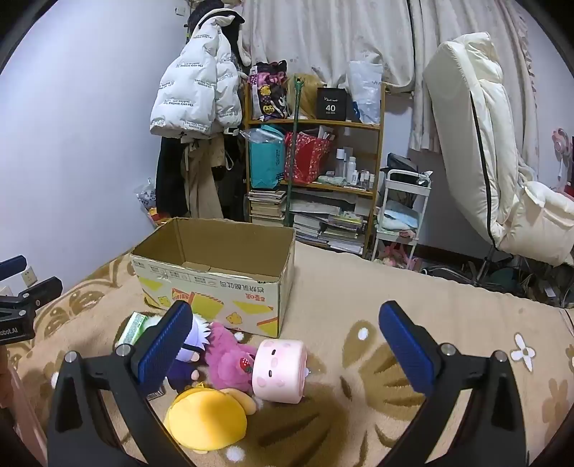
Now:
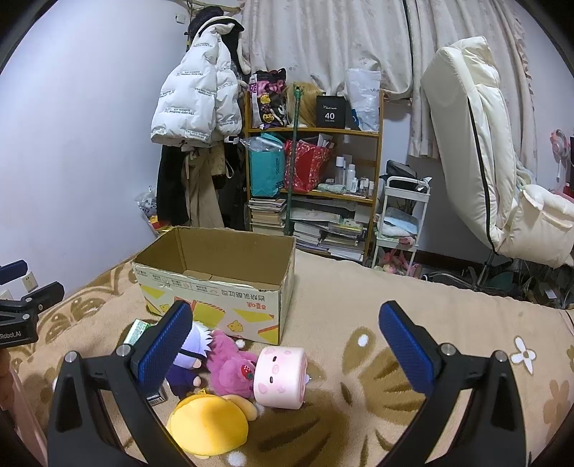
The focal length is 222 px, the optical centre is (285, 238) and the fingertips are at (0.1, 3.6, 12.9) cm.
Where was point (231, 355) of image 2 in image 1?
[230, 348]
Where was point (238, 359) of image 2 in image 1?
[236, 351]
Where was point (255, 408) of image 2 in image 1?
[254, 402]
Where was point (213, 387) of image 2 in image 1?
[212, 381]
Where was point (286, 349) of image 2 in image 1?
[286, 342]
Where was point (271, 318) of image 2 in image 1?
[270, 310]
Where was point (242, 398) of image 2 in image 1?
[240, 392]
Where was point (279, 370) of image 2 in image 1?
[278, 364]
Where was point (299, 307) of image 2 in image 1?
[299, 299]
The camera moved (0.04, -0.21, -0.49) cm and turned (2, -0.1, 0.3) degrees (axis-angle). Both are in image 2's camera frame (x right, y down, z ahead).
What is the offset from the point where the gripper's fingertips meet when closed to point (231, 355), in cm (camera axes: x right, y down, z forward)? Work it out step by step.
In image 1: (230, 348)
Lens distortion: too large to triangulate
Depth ≈ 24.8 cm
Right of the camera ≈ -6.9 cm
Down from the camera ≈ 14.9 cm
From the fingertips = (right, down, depth) − fingertips = (-6.9, 14.9, 24.8) − (0.1, 3.6, 12.9) = (-7.0, 11.3, 11.9) cm
Would closing now pinch that exact spot? no
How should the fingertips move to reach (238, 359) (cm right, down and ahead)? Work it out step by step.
In image 1: (236, 351)
Lens distortion: too large to triangulate
Depth ≈ 24.1 cm
Right of the camera ≈ -5.9 cm
Down from the camera ≈ 14.9 cm
From the fingertips = (right, down, depth) − fingertips = (-5.9, 14.9, 24.1) − (0.1, 3.6, 12.9) = (-6.0, 11.3, 11.2) cm
Would closing now pinch that exact spot? no
